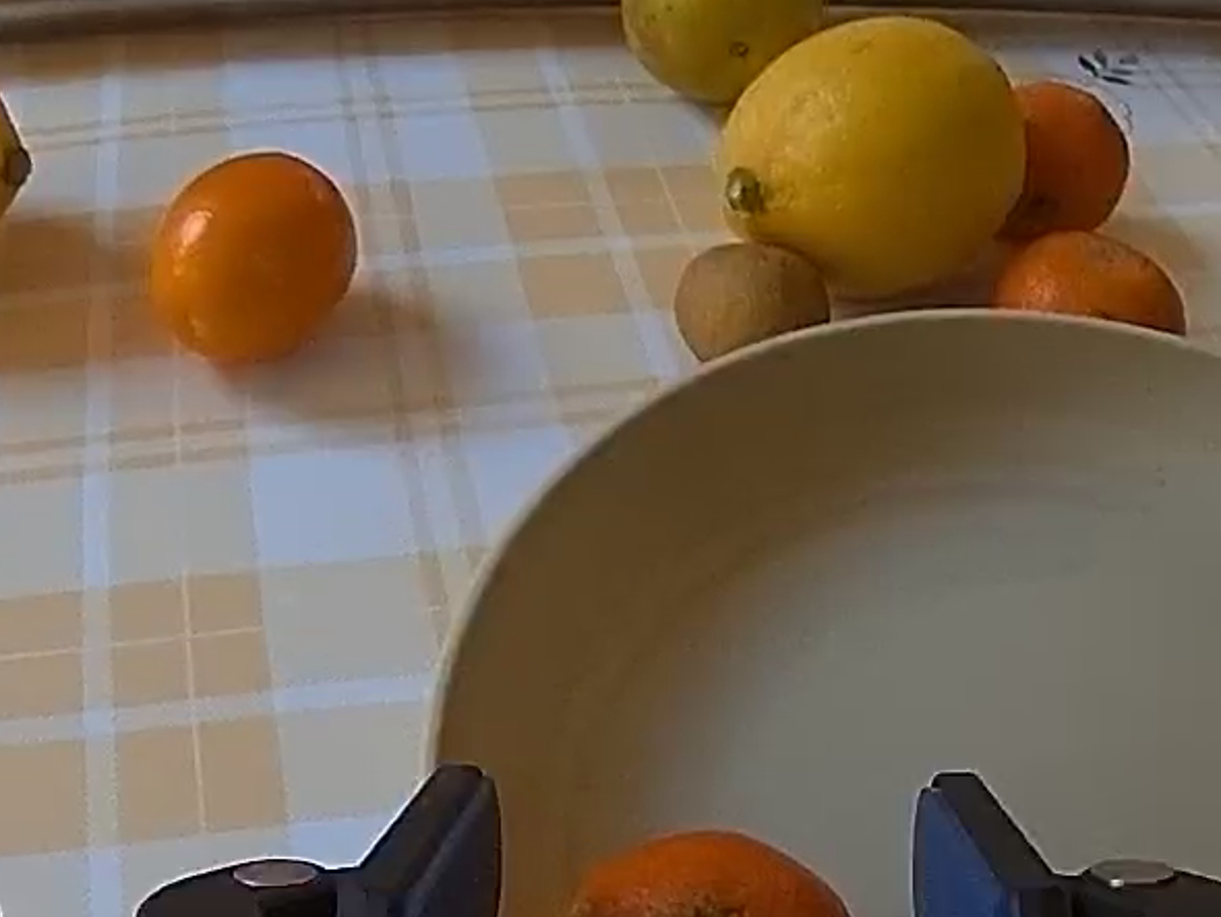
Q1. What's the grasp width for the small orange at pixel (261, 239) in cm? Use a full sentence.
A1. The real-world width of the small orange at pixel (261, 239) is close to 4.0 centimetres.

Q2. Compute the depth of the small orange at pixel (261, 239) in camera coordinates. Answer in cm. Use a full sentence.
A2. The z-distance from the camera to the small orange at pixel (261, 239) is 26.4 centimetres.

